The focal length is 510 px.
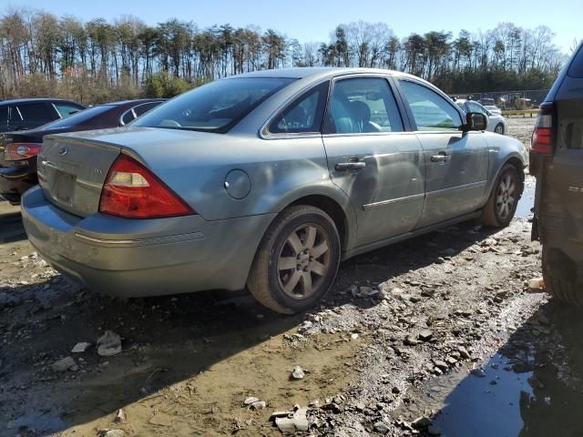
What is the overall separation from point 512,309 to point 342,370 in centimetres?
151

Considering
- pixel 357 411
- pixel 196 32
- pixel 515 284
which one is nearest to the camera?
pixel 357 411

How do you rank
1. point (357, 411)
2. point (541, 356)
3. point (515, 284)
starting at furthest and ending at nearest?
point (515, 284)
point (541, 356)
point (357, 411)

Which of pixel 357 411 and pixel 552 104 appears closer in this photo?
pixel 357 411

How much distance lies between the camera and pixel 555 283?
11.1 feet

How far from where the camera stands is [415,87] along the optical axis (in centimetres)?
460

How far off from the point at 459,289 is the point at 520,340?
2.90ft

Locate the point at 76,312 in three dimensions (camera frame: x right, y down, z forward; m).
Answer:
(-1.52, 0.67, 3.60)

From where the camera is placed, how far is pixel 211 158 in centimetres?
291

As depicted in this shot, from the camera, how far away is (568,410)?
247cm

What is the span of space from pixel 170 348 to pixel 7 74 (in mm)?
44524

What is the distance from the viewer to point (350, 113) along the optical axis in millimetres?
3863

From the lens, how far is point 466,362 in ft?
9.64

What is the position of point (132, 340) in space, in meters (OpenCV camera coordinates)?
(-1.01, 0.77, 3.21)

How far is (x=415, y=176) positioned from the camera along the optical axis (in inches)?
165

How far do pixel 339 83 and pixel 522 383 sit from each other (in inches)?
94.3

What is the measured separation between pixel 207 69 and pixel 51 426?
225 feet

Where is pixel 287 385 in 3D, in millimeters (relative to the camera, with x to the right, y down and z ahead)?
(-22, 900, 2727)

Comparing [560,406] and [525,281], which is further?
[525,281]

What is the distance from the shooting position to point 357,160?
3678 mm

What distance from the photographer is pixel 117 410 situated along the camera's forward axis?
252 centimetres

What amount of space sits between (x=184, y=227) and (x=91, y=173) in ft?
2.18

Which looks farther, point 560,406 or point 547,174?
point 547,174
